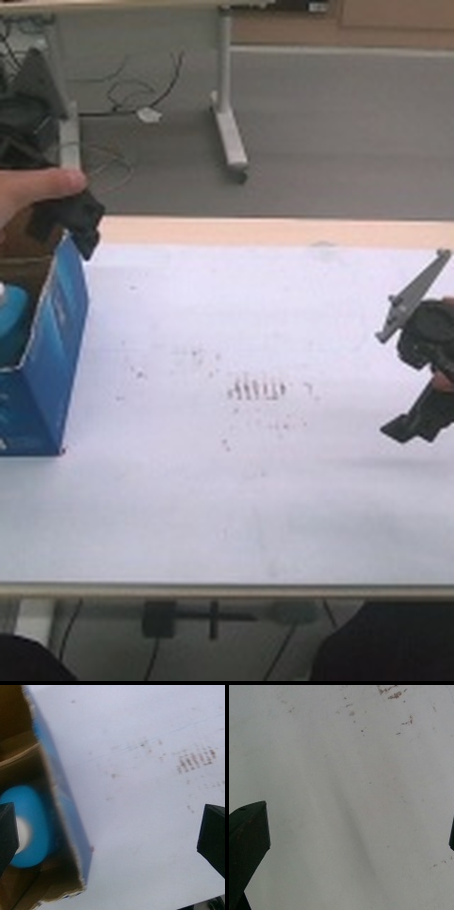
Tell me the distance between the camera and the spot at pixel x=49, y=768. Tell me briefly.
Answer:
19.2 cm from the camera.
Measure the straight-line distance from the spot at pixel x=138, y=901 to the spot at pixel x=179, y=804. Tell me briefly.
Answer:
Approximately 18.5 cm.
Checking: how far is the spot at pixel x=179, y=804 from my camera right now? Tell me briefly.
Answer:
37.6 cm from the camera.
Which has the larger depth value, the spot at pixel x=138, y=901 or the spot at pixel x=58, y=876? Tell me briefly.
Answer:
Probably the spot at pixel x=138, y=901.
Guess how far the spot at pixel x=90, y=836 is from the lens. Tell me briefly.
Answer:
Approximately 35.8 cm.
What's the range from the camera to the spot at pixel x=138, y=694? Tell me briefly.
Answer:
37.7 cm or so.
